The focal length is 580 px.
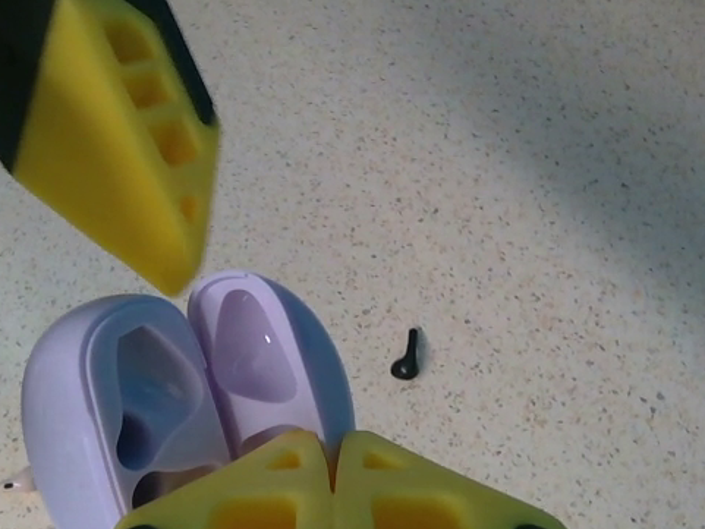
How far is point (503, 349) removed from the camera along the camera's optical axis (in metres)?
0.345

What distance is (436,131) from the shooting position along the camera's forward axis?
1.369 ft

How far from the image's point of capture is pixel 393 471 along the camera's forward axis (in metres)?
0.076

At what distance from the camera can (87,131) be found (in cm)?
11.9

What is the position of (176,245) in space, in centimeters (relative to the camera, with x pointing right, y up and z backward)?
(-3.7, 0.4, -11.8)

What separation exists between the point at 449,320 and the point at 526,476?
97 millimetres

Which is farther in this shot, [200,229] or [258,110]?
[258,110]

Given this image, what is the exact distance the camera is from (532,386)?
1.094ft

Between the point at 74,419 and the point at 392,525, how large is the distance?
46mm

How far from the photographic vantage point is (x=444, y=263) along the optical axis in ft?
1.226

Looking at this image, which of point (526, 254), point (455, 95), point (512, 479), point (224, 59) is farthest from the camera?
point (224, 59)

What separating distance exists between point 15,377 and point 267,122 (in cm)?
26.2

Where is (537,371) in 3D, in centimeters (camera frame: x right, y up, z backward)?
(10.6, -6.1, -33.6)

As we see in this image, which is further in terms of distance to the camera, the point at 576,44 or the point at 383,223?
the point at 576,44

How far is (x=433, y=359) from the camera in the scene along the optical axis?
349mm

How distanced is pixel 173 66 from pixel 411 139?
0.309 m

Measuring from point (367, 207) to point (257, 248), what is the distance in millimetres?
82

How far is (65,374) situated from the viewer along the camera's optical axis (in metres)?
0.079

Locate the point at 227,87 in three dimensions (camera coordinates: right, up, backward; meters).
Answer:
(-0.104, 0.148, -0.471)

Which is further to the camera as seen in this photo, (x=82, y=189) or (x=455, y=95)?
(x=455, y=95)

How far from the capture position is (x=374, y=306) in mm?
369

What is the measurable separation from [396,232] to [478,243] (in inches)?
2.13

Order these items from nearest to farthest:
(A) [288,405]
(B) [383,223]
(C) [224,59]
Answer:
(A) [288,405]
(B) [383,223]
(C) [224,59]
